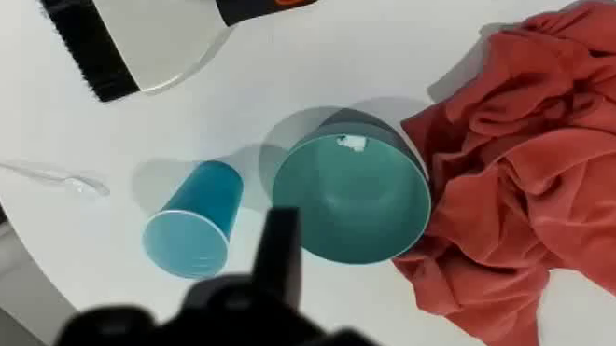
Operator: crumpled red cloth visible?
Robot: yep
Operator: Distance of the spot at pixel (191,221) from the lens? Measure in cm. Number only.
Robot: 71.5
Operator: Locate a blue cup with one point.
Robot: (199,214)
